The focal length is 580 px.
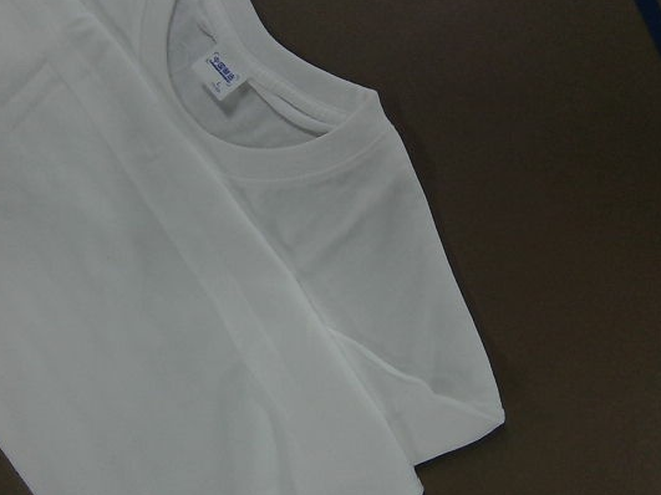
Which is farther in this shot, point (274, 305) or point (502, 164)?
point (274, 305)

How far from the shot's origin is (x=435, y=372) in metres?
0.34

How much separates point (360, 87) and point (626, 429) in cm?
24.7

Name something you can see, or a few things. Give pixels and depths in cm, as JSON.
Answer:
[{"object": "shirt", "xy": [176, 264], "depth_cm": 38.1}]

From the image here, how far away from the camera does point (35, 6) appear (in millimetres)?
400

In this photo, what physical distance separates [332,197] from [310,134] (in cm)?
4.1

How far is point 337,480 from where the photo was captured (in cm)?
36.2

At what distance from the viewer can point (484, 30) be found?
328 millimetres

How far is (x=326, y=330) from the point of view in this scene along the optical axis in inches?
14.13

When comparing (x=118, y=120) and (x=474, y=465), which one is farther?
(x=118, y=120)

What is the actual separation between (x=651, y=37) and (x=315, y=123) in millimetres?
189

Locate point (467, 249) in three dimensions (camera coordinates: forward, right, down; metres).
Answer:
(0.336, 0.080, 0.001)

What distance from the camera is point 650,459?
0.32 metres

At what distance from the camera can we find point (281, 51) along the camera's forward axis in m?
0.36

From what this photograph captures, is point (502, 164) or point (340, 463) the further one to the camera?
point (340, 463)

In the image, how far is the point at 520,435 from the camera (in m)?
0.33

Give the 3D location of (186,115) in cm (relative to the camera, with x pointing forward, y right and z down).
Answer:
(37.3, -9.4, -8.6)

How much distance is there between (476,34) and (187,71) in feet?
0.59
